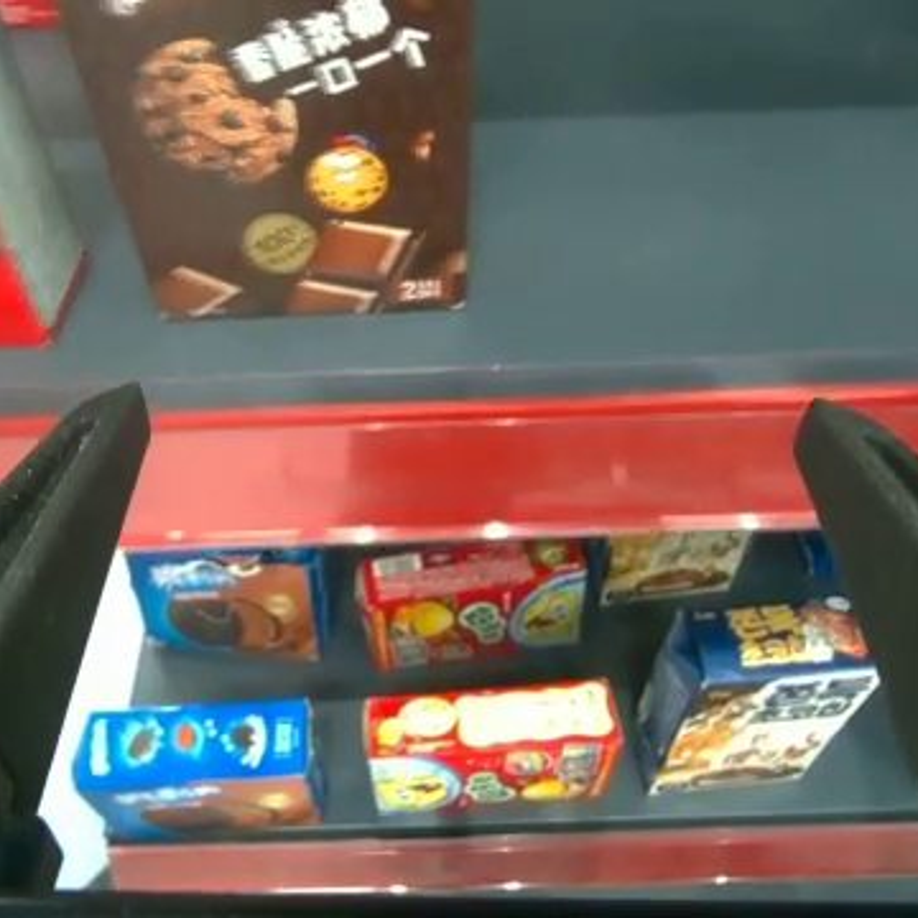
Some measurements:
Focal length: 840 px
- Of two statements, 'the brown cookie box at (261,246) is left of the centre' and 'the brown cookie box at (261,246) is right of the centre', which is false, the second or the first?
- The second
- If the brown cookie box at (261,246) were dragged vertically to the bottom of the photo, would the bottom-left quarter contain it?
- Yes
